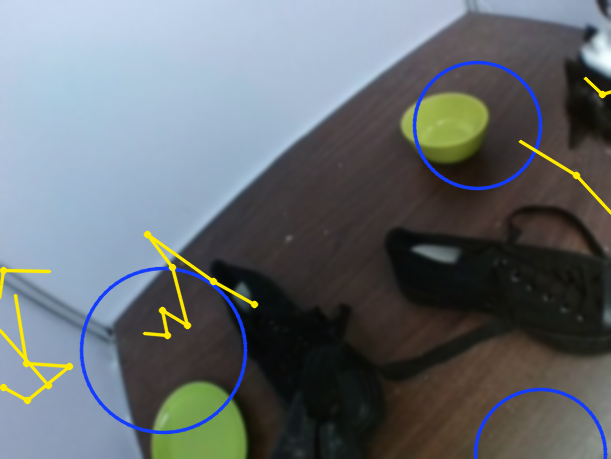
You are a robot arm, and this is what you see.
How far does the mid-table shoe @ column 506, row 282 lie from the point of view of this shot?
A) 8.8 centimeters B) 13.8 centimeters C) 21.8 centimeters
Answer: C)
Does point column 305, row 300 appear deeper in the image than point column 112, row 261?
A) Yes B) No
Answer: B)
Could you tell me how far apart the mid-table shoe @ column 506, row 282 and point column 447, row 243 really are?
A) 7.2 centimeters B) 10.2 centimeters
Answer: A)
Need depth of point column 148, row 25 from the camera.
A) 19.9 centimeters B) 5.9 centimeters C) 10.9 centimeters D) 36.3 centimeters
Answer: D)
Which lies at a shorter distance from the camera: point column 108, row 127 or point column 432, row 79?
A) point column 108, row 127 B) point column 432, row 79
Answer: A)
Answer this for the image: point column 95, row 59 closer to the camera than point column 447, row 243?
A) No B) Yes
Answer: A)
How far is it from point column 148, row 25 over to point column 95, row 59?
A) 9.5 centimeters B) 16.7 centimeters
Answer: A)
